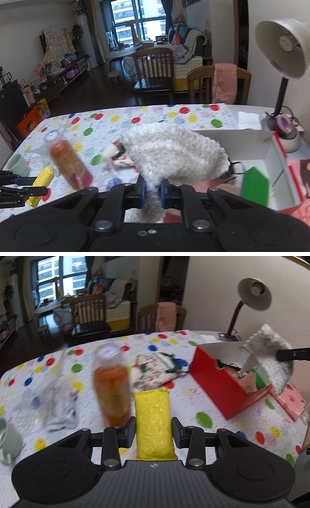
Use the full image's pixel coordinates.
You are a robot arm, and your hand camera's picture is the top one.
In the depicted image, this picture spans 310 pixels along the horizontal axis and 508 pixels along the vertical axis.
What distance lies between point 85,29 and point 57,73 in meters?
1.808

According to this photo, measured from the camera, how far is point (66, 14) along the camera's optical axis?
3.250m

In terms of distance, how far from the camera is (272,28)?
23.7 cm

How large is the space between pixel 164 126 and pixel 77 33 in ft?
15.664

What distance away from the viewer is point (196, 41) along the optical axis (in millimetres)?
1749

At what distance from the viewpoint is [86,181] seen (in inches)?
15.64

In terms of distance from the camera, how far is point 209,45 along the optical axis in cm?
176.9

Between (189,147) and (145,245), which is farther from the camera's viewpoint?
(189,147)

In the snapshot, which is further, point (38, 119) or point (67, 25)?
point (67, 25)

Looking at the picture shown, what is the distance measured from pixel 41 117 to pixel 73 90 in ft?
3.771

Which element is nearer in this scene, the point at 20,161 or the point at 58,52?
the point at 20,161

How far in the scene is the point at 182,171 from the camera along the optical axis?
0.455 ft

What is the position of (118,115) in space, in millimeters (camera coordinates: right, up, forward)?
(-154, 45, 682)

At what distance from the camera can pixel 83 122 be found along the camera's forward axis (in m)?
0.685

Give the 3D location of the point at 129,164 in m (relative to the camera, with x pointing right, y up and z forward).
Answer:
(-0.070, -0.103, 0.440)

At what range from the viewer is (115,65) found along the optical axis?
3.606m

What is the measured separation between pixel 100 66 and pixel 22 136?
3189 mm
